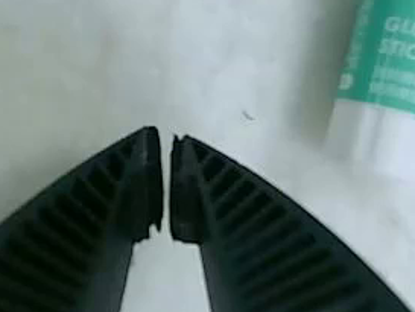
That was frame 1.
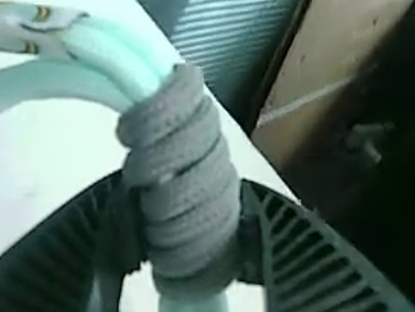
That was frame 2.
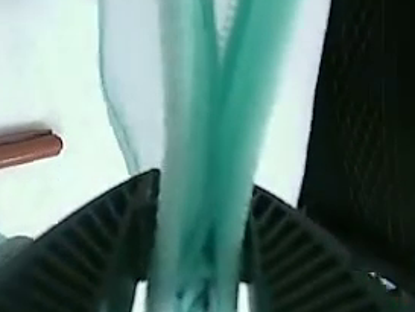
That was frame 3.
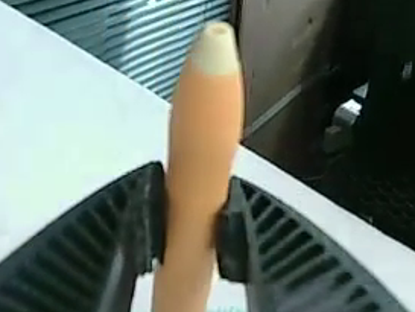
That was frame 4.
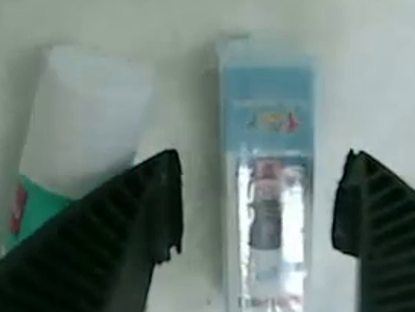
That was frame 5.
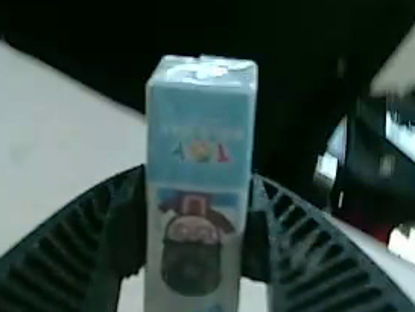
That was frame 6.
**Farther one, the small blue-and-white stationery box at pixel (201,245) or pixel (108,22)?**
pixel (108,22)

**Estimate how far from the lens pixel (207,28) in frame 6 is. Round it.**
I'd estimate 68 cm.

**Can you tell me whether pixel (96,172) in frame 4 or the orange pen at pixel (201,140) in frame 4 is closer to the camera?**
I'd say the orange pen at pixel (201,140) in frame 4.

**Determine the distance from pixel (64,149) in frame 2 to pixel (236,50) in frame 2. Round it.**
They're about 77 cm apart.

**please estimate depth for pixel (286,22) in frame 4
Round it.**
Around 130 cm.

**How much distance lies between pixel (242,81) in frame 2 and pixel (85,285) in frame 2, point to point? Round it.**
My estimate is 126 cm.

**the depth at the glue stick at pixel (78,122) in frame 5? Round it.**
It's 12 cm away.

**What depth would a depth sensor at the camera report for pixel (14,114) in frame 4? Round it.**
56 cm or so.

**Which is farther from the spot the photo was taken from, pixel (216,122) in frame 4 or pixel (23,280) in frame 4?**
Pixel (216,122) in frame 4, it's more distant.

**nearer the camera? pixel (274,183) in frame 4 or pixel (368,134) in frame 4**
Pixel (274,183) in frame 4, by the look of it.

